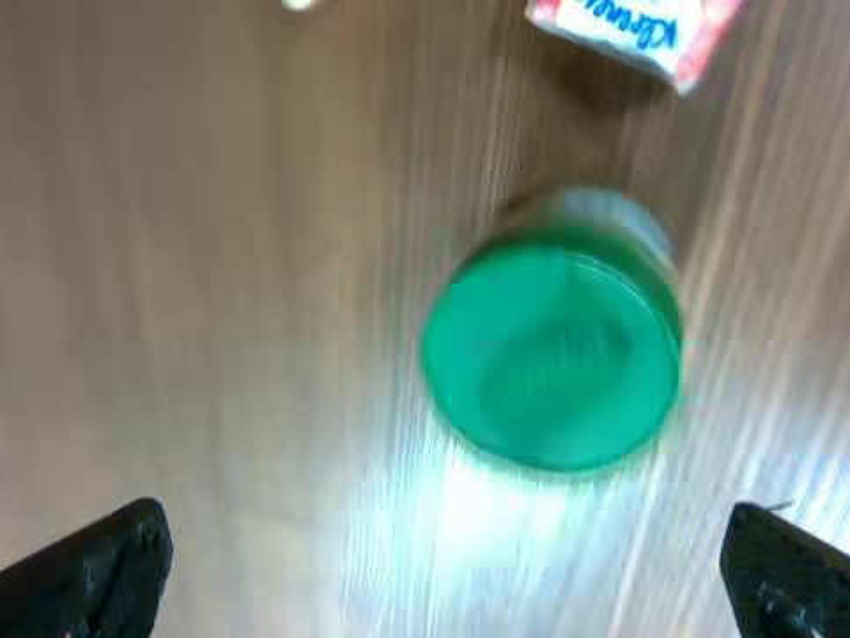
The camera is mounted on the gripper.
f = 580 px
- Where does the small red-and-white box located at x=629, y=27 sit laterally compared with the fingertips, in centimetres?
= 4.9 to the right
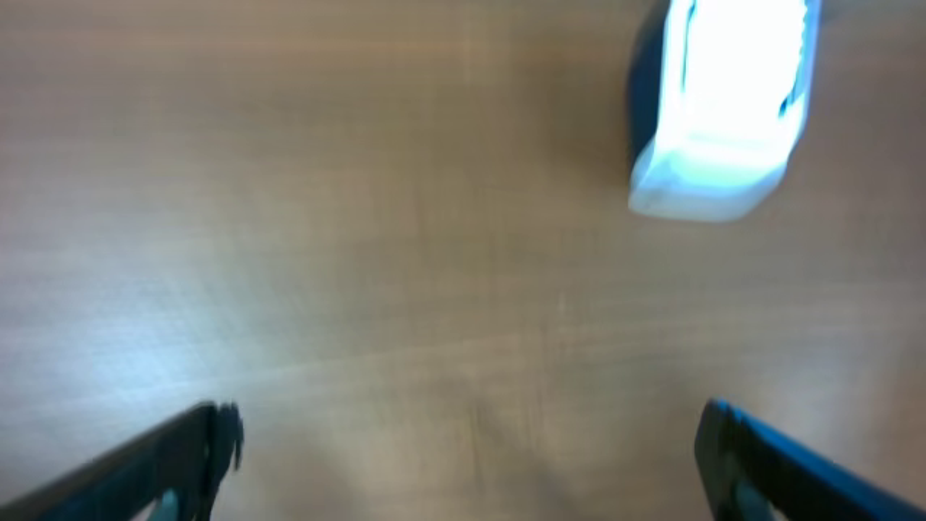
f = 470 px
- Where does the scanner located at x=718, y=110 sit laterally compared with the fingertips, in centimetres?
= 14.9 to the right
